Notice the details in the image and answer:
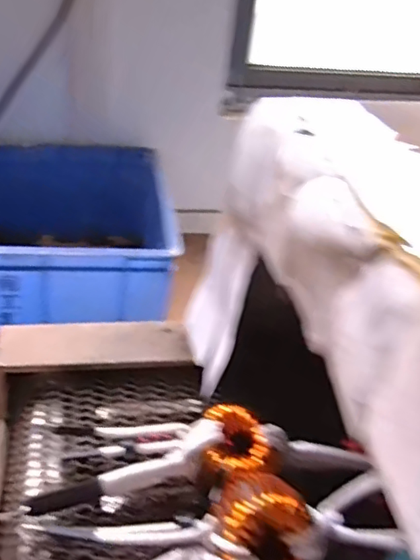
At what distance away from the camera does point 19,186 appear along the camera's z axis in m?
1.061

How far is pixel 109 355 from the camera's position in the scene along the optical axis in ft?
2.135

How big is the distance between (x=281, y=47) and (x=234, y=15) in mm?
128

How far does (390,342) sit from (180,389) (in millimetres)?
403

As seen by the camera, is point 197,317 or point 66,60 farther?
point 66,60

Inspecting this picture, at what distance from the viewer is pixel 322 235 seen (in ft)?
1.120

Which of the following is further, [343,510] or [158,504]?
[158,504]

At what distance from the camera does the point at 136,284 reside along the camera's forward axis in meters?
0.853

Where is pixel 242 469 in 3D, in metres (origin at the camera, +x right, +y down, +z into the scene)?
(0.026, 0.165, 0.507)

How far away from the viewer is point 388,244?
288mm

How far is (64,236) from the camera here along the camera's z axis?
1.174 meters

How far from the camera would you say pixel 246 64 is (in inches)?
45.14

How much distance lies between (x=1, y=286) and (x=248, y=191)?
490 millimetres

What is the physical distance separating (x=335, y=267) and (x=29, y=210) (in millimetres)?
890

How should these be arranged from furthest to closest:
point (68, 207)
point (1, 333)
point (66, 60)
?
point (68, 207) → point (66, 60) → point (1, 333)

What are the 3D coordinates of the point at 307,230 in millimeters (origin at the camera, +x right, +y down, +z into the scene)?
(63, -33, 358)

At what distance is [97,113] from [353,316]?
97.4 centimetres

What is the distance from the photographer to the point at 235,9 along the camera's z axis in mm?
1098

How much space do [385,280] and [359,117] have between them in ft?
0.735

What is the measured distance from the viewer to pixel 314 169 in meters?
0.373

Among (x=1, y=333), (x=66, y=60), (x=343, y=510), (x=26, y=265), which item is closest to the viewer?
(x=343, y=510)

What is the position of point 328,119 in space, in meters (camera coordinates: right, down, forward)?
(0.101, -0.139, 0.462)

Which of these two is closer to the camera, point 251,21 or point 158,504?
point 158,504
